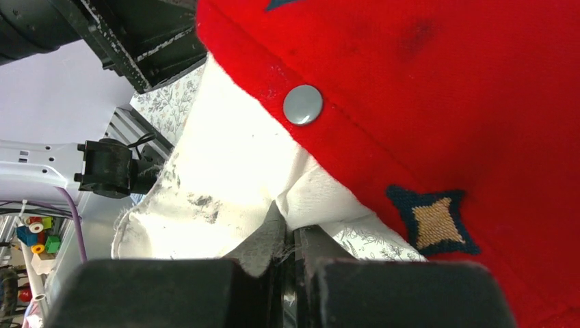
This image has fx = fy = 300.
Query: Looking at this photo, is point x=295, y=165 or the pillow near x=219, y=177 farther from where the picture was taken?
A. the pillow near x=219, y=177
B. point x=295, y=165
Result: A. the pillow near x=219, y=177
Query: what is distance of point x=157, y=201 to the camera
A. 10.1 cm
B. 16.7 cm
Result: B. 16.7 cm
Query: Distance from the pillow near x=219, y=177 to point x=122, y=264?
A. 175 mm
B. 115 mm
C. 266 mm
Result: B. 115 mm
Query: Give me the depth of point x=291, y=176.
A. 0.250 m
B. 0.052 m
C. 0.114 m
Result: C. 0.114 m
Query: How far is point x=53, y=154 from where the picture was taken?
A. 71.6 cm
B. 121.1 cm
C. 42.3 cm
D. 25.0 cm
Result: C. 42.3 cm
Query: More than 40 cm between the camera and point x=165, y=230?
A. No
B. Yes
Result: A. No
